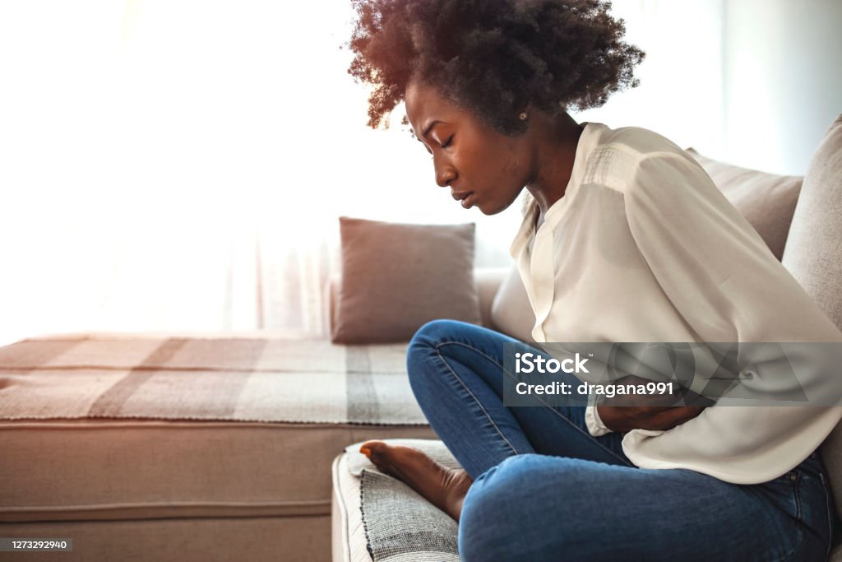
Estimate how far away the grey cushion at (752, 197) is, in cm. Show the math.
Opposite edges: (687, 151), (803, 180)
Physical size ≈ 22.5 cm
Apparent size = √((803 - 687)² + (180 - 151)²) = 120 px
Focal length ≈ 690 px
Depth = focal length · physical size / apparent size = 690 · 22.5 / 120 = 129.4 cm
